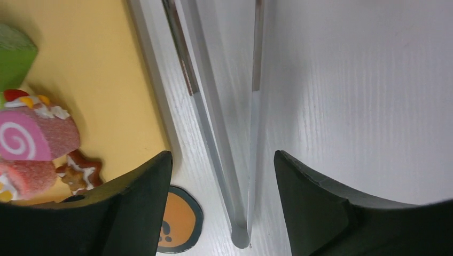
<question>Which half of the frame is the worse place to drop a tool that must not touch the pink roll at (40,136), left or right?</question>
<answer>left</answer>
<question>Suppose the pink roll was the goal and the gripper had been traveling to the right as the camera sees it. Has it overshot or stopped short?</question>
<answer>overshot</answer>
